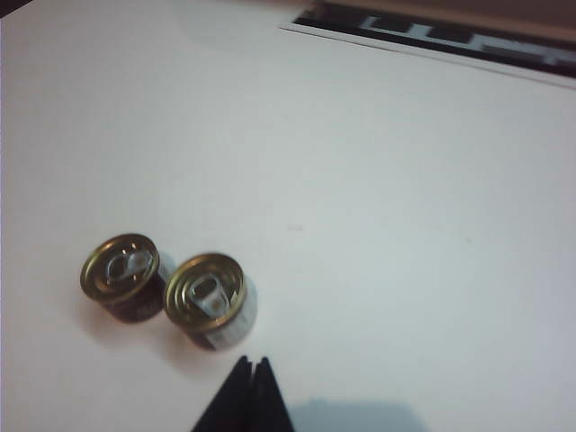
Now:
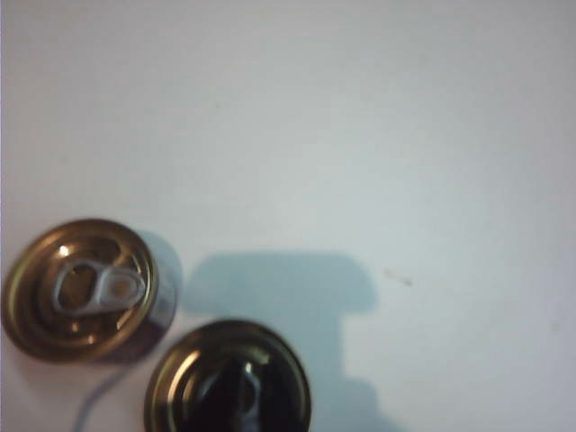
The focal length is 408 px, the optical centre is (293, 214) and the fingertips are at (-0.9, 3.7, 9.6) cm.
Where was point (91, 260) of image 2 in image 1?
[124, 254]
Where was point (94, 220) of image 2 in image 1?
[123, 236]
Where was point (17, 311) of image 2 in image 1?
[88, 282]
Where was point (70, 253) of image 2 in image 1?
[114, 252]
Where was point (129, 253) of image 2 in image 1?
[142, 247]
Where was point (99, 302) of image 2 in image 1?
[130, 269]
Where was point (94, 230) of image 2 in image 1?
[124, 240]
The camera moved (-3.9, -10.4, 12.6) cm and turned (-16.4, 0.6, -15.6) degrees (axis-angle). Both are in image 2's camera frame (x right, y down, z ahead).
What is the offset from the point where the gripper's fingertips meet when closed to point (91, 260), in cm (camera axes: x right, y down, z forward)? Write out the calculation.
In image 1: (124, 254)
Lens distortion: small
Corrected for the turn = (124, 254) rotated by (16.4, -0.6, 15.6) degrees = (125, 88)
Shift in y = 88 - 260 = -172 px
Pixels from centre = 88 - 214 = -126 px
Depth = (focal length * move down - pixels from centre * move ahead) / shift = (408 * (-10.4) - (-126) * 12.6) / (-172) = (-4243.2 - (-1587.6)) / (-172) = -2655.6 / (-172) = 15.4 cm
Right of the camera = (x - centre x) * depth / focal length = (91 - 293) * 15.4 / 408 = -7.6 cm
Down from the camera = (y - centre y) * depth / focal length = (260 - 214) * 15.4 / 408 = 1.7 cm
From the fingertips = (right, down, depth) - fingertips = (-7.6, 1.7, 15.4) - (-0.9, 3.7, 9.6) = (-6.7, -2.0, 5.8) cm
Between the fingers? no
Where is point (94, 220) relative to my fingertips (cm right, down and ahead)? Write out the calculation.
In image 1: (123, 236)
Lens distortion: small
Corrected for the turn = (123, 236) rotated by (16.4, -0.6, 15.6) degrees = (127, 68)
Shift in y = 68 - 220 = -152 px
Pixels from centre = 68 - 214 = -146 px
Depth = (focal length * move down - pixels from centre * move ahead) / shift = (408 * (-10.4) - (-146) * 12.6) / (-152) = (-4243.2 - (-1839.6)) / (-152) = -2403.6 / (-152) = 15.8 cm
Right of the camera = (x - centre x) * depth / focal length = (94 - 293) * 15.8 / 408 = -7.7 cm
Down from the camera = (y - centre y) * depth / focal length = (220 - 214) * 15.8 / 408 = 0.2 cm
From the fingertips = (right, down, depth) - fingertips = (-7.7, 0.2, 15.8) - (-0.9, 3.7, 9.6) = (-6.8, -3.5, 6.2) cm
Between the fingers? no
